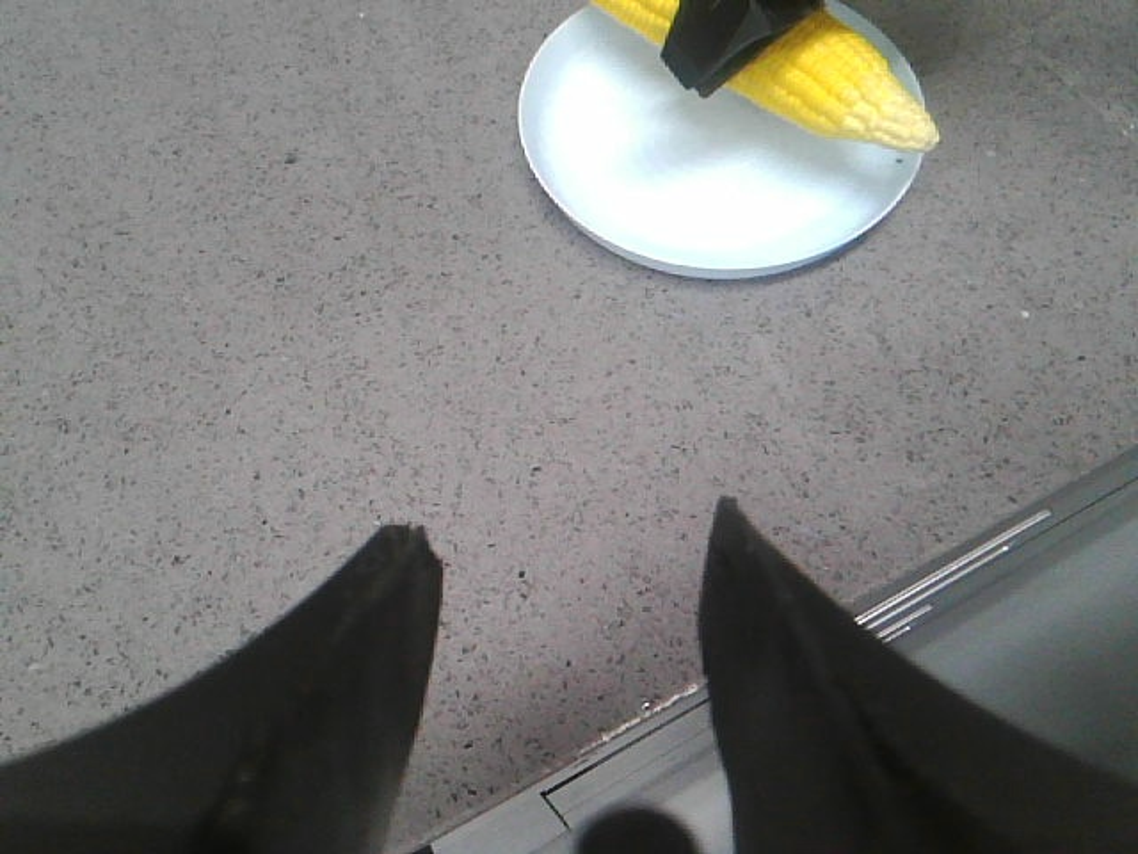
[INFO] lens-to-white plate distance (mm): 400
